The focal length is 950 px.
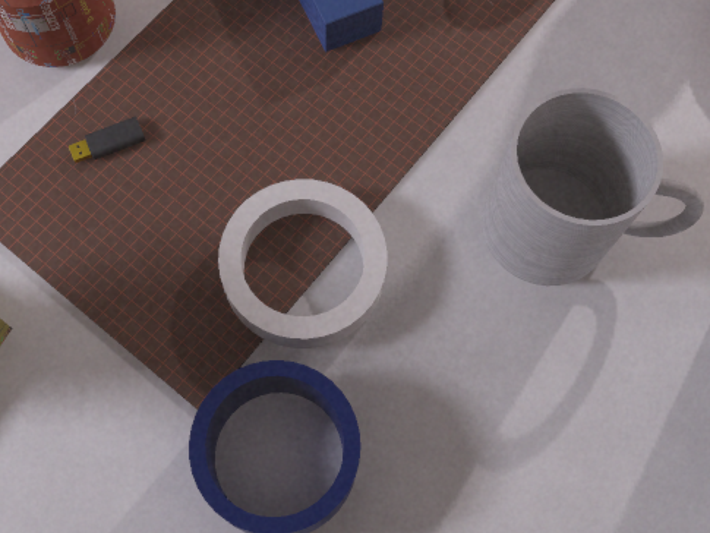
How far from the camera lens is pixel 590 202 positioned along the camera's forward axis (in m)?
0.62

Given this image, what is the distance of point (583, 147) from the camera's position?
0.59 meters

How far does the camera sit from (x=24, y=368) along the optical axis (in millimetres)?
579

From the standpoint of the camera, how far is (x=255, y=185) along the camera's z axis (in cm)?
61.9

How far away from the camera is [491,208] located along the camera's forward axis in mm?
582

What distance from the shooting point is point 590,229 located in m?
0.51

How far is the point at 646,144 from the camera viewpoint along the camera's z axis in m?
0.53

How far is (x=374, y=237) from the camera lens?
0.58 m

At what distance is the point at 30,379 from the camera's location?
576mm
